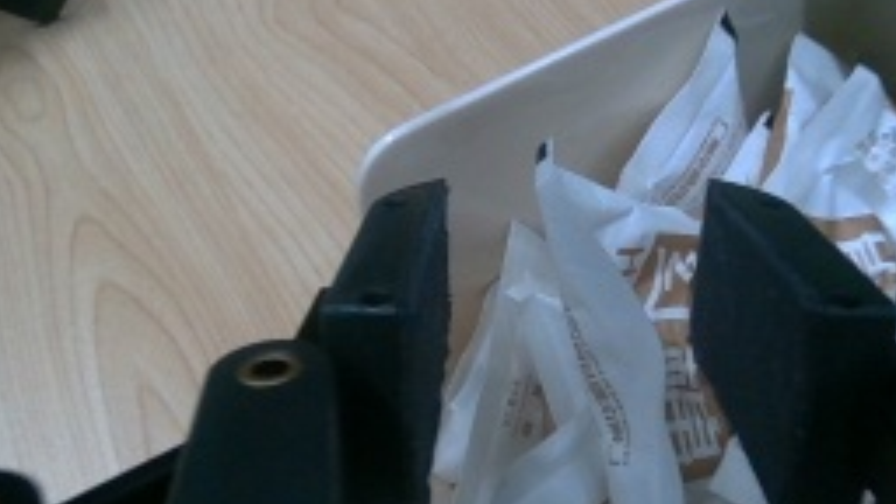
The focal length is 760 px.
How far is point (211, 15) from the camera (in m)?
0.306
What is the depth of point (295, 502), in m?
0.053
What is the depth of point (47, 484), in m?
0.194
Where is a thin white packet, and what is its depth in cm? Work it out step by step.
Pixel: (698, 127)
Endpoints: (667, 107), (732, 149)
Apparent size = sqrt((732 - 667)^2 + (149 - 107)^2) = 77 px
Actual size ≈ 1.5 cm
Distance = focal length * actual size / apparent size = 760 * 1.5 / 77 = 14.8 cm
